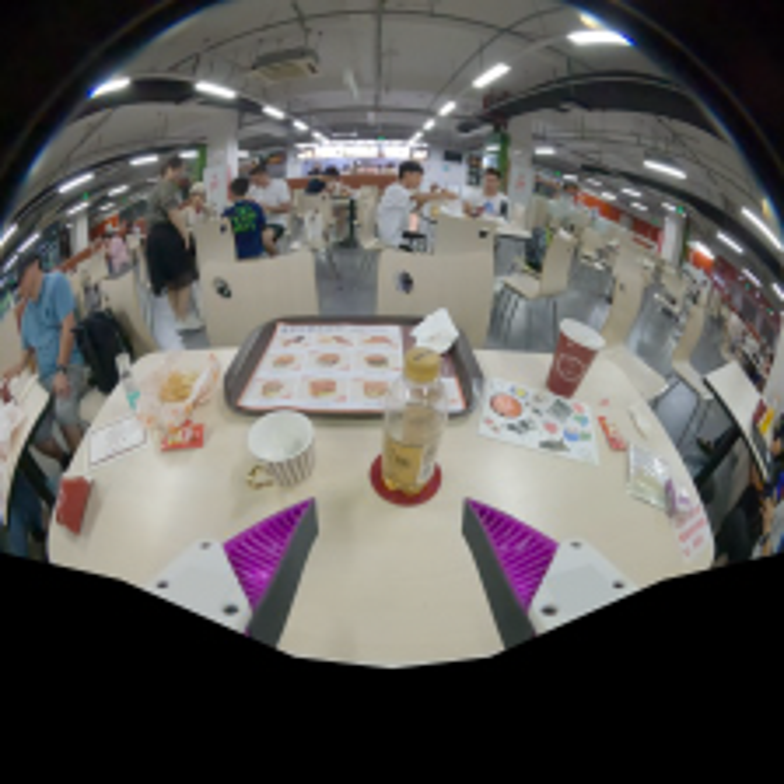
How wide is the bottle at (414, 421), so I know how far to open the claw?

0.049m

